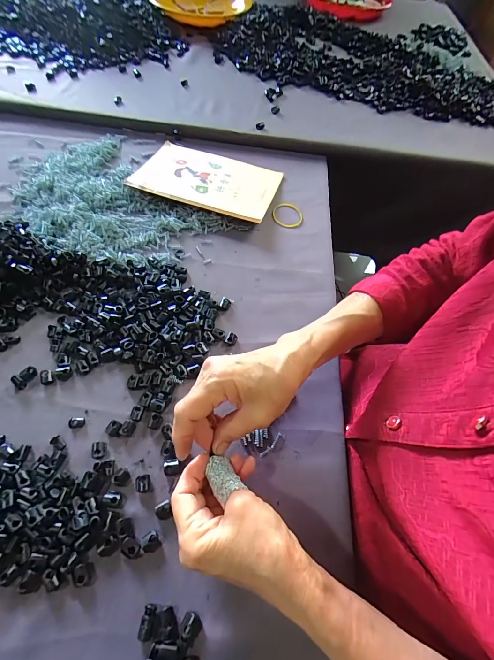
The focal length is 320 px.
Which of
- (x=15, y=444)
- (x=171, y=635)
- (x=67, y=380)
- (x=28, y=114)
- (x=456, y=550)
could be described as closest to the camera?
(x=456, y=550)

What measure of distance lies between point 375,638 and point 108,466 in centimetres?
23.9

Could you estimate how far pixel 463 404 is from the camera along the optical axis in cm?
22.8

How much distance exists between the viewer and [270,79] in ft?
2.13

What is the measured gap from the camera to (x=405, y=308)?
308mm

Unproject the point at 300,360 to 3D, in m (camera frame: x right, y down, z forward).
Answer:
(0.045, 0.026, 0.265)

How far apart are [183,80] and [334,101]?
1.007 feet

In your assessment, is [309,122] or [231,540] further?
[309,122]

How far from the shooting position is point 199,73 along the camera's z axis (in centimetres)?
64.3

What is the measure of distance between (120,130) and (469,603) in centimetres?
72.3

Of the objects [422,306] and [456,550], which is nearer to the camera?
[456,550]

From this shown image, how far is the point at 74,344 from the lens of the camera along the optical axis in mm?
344

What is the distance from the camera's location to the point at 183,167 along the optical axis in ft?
1.66

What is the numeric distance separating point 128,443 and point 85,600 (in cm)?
11.9

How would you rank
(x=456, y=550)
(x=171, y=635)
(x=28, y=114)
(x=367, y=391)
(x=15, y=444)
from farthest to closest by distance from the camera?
(x=28, y=114) > (x=367, y=391) > (x=15, y=444) > (x=171, y=635) > (x=456, y=550)

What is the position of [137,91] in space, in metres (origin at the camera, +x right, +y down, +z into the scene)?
(-0.215, -0.467, 0.620)

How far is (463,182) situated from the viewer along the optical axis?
1.906ft

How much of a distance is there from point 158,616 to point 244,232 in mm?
428

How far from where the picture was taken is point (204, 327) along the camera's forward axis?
36.8cm

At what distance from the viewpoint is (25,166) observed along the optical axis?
0.49 metres

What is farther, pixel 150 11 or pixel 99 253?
pixel 150 11

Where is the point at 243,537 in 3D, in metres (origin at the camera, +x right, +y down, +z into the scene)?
(-0.003, 0.137, 0.209)

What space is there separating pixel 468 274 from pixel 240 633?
0.36 m
